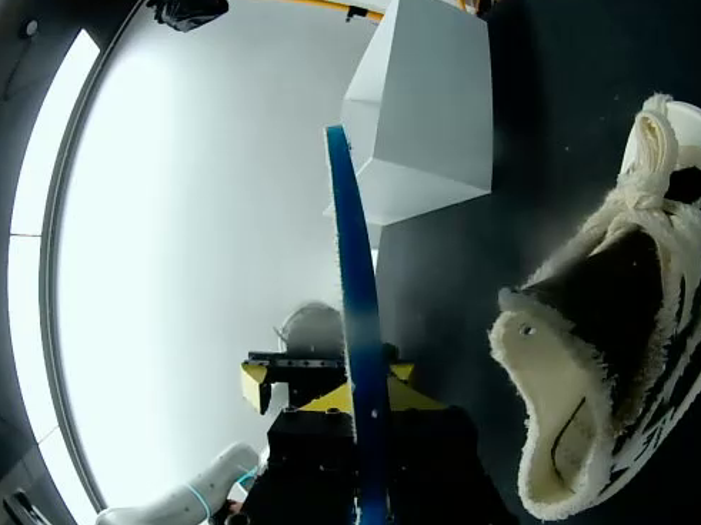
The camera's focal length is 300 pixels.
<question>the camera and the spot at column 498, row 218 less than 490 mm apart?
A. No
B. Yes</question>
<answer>B.</answer>
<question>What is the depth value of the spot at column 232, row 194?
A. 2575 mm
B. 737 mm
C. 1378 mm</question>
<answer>C.</answer>
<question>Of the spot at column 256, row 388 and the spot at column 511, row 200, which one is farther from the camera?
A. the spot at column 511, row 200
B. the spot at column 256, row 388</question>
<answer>A.</answer>
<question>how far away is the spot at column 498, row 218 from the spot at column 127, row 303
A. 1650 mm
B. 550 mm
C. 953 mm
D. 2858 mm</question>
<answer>A.</answer>
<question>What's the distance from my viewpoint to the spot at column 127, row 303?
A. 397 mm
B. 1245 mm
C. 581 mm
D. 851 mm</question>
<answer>B.</answer>
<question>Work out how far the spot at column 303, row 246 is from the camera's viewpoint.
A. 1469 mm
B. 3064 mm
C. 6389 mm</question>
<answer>A.</answer>
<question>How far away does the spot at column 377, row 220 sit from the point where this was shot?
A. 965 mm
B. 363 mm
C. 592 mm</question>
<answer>C.</answer>
